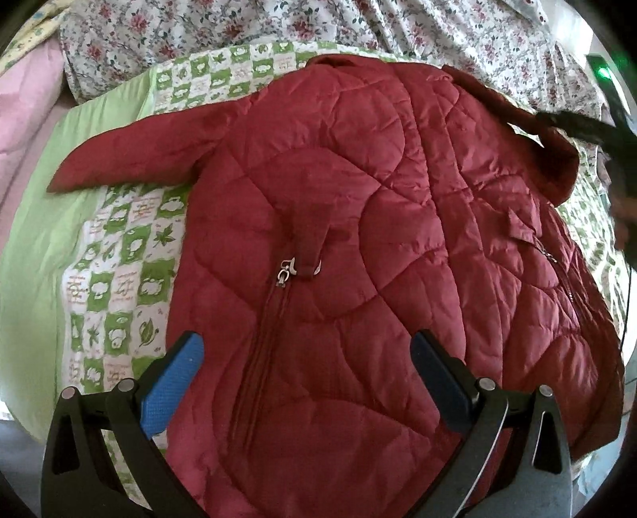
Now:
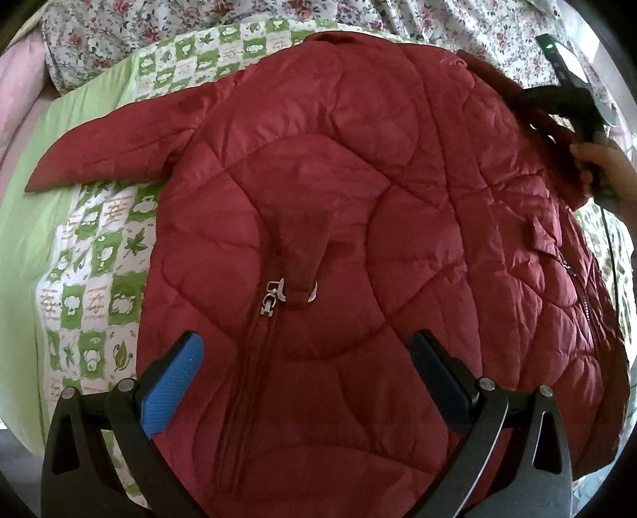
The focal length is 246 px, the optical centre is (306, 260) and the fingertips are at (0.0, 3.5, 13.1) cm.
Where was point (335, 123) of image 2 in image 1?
[334, 137]
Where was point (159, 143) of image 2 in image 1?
[185, 152]
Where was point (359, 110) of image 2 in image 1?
[354, 126]
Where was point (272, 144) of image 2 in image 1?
[284, 154]
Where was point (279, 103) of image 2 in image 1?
[289, 120]
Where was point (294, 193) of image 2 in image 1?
[302, 193]
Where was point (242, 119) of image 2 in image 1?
[259, 133]
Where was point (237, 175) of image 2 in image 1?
[256, 179]
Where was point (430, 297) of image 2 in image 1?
[415, 274]
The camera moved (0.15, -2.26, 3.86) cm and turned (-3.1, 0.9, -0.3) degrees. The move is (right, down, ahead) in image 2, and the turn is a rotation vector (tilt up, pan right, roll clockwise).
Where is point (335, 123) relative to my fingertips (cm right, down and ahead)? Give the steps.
Same point in image 1: (334, 137)
Lens distortion: too large to triangulate
Depth ≈ 17.0 cm
Right of the camera ≈ 2.3 cm
Down from the camera ≈ -10.7 cm
Offset = (right, down, depth) - fingertips = (2.3, -10.7, 17.0) - (0.0, 3.5, 13.1) = (2.3, -14.2, 3.9) cm
Between the fingers? no
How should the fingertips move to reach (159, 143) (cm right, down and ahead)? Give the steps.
Same point in image 1: (185, 152)
Lens distortion: too large to triangulate
Depth ≈ 16.9 cm
Right of the camera ≈ -12.9 cm
Down from the camera ≈ -10.2 cm
Offset = (right, down, depth) - fingertips = (-12.9, -10.2, 16.9) - (0.0, 3.5, 13.1) = (-12.9, -13.7, 3.8) cm
Between the fingers? no
